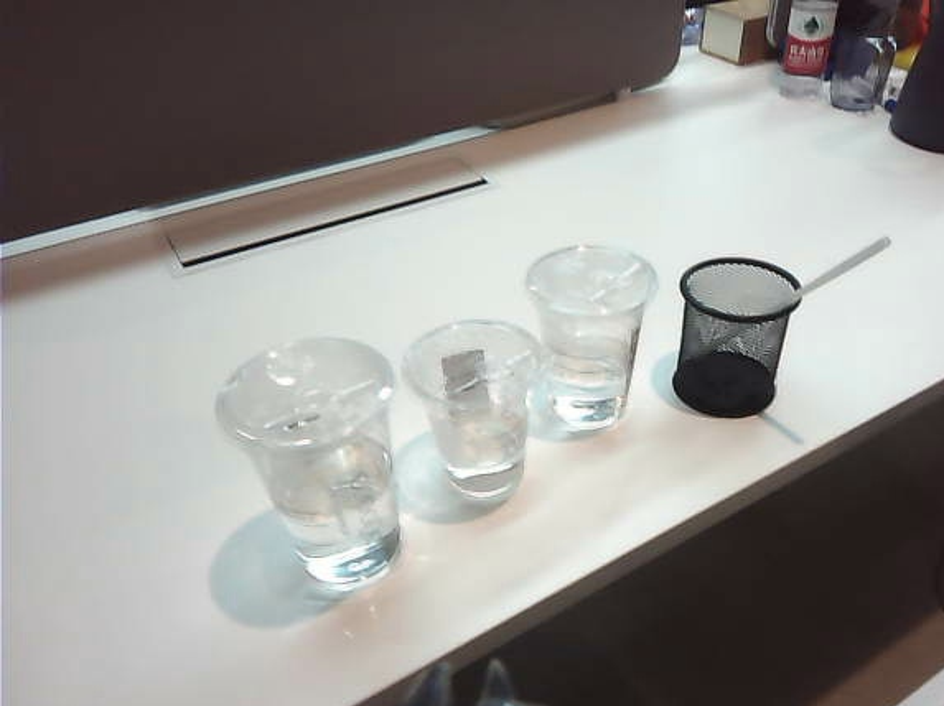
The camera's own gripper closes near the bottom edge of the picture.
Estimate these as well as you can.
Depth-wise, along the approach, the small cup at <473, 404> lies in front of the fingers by 345mm.
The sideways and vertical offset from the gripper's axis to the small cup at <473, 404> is 37mm to the left and 153mm down.
